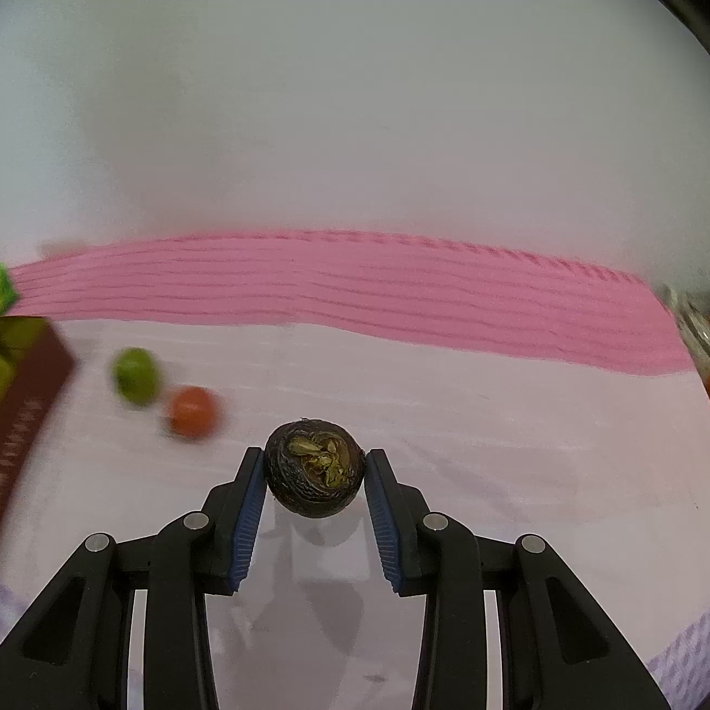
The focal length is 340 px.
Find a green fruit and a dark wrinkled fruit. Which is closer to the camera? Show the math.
Green fruit: at (135, 371), depth ≈ 19.4 cm
Dark wrinkled fruit: at (313, 464), depth ≈ 10.8 cm
Comparison: 10.8 < 19.4
Closer: dark wrinkled fruit
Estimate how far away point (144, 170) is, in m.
0.30
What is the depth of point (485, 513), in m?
0.16
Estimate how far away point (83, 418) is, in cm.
20.4
